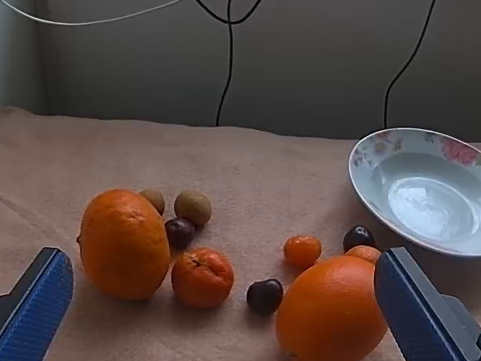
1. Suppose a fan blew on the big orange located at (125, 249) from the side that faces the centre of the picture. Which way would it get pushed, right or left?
left
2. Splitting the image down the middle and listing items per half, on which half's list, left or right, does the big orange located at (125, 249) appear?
left
